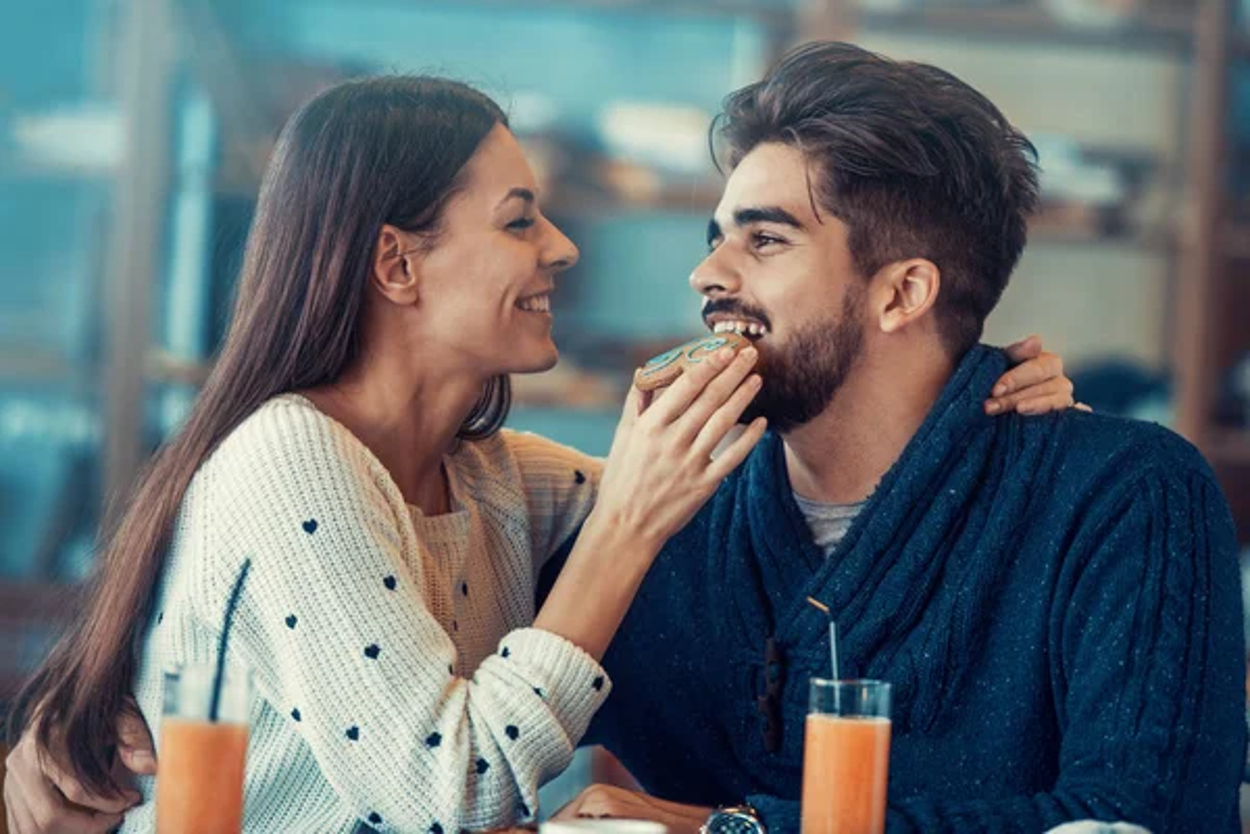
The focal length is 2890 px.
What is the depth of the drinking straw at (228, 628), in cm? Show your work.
Edge pixels: (245, 558), (211, 722)
Real size ≈ 11.9 cm
Size in pixels = √((245 - 211)² + (722 - 558)²) = 167 px
Distance from the camera = focal length × real size / size in pixels = 2890 × 11.9 / 167 = 205.9 cm
